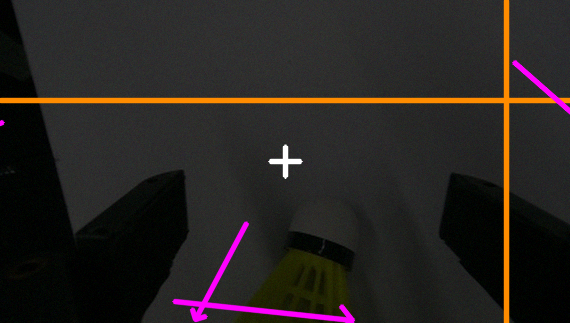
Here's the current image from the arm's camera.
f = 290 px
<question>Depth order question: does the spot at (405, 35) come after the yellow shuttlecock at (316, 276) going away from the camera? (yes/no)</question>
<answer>Yes</answer>
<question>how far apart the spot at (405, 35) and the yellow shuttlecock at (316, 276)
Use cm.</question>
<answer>Best guess: 11.0 centimeters.</answer>
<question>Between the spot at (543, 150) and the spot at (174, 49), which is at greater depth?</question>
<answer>The spot at (174, 49) is more distant.</answer>
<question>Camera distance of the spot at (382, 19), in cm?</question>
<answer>Estimated at 13.4 centimeters.</answer>
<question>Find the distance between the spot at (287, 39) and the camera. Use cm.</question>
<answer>It's about 14.1 centimeters away.</answer>
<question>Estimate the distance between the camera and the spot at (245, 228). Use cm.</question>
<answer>Approximately 13.3 centimeters.</answer>
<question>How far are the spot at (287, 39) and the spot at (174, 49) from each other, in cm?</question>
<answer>Somewhere around 5.9 centimeters.</answer>
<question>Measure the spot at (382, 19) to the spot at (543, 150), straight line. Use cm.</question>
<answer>~8.6 centimeters</answer>
